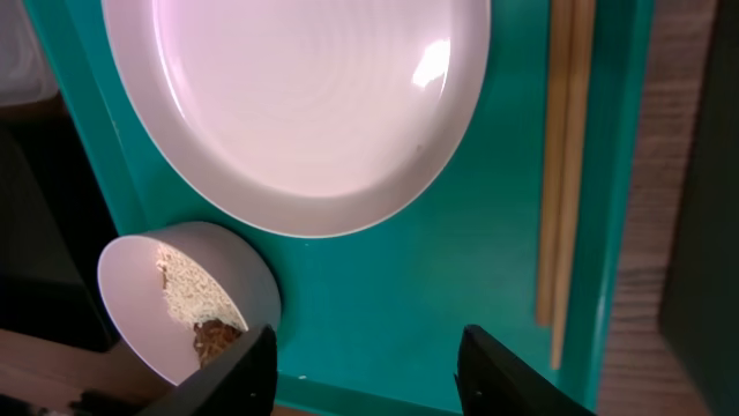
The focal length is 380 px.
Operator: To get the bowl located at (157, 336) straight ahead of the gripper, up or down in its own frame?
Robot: To aim directly at the bowl located at (157, 336), the end effector must shift, in its own frame, down.
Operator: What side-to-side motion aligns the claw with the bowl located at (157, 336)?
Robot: 149 millimetres left, more or less.
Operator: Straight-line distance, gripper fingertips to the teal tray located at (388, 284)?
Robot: approx 123 millimetres
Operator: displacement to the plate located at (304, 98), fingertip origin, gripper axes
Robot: I'd say 32 millimetres left, 42 millimetres up and 121 millimetres forward.
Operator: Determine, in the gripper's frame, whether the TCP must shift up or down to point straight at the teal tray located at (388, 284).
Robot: In the tool frame, the vertical direction toward the teal tray located at (388, 284) is down.
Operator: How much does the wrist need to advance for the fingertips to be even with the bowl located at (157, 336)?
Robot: Roughly 129 millimetres ahead of the tips.
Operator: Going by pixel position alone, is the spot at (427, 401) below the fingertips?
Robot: Yes.
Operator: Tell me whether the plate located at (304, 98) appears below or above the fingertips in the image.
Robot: In the image, the plate located at (304, 98) is above the fingertips.
